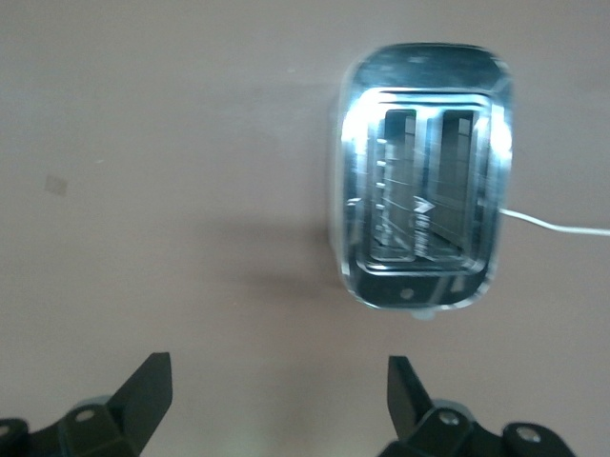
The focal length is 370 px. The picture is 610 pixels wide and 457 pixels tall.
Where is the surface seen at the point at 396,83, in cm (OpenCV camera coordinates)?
(7.8, -12.9, 32.2)

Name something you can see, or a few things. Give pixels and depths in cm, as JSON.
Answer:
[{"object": "toaster", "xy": [426, 181], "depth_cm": 34.1}]

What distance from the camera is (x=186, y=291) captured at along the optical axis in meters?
0.551

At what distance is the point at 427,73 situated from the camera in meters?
0.321

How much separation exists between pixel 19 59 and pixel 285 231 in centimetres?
42.1

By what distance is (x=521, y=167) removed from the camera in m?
0.519

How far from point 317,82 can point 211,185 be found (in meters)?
0.203

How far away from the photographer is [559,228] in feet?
1.757

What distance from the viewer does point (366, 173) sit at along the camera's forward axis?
336 millimetres

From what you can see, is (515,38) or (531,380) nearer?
(515,38)

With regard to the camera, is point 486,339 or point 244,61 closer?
point 244,61

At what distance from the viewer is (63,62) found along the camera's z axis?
48.6cm

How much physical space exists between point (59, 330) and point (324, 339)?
40.8 centimetres

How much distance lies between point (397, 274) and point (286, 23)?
35.7cm

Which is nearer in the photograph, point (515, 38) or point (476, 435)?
point (476, 435)

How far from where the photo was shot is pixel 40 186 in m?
0.518

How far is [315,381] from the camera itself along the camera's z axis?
58.3cm

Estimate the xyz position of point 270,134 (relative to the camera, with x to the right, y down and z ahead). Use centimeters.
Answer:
(-5.1, -13.1, 50.7)
